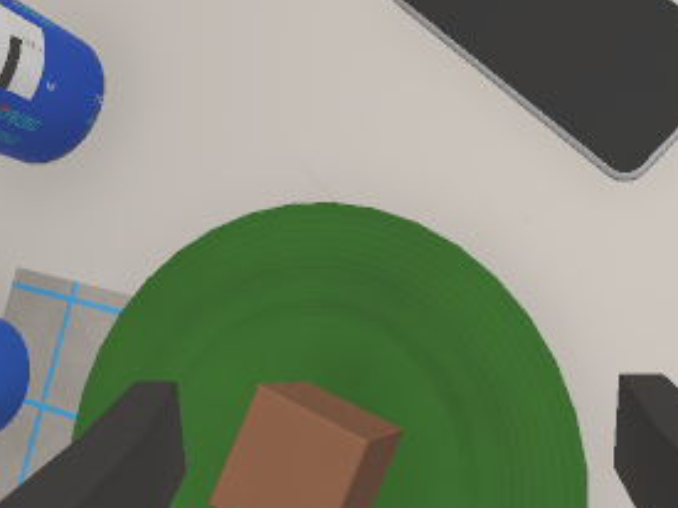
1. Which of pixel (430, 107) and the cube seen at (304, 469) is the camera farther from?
pixel (430, 107)
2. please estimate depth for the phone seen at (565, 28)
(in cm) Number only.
29.4
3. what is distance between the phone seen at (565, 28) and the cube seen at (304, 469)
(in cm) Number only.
20.8
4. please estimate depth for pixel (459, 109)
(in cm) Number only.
31.5
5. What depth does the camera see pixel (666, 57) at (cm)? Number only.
27.8
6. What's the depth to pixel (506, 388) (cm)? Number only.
27.9
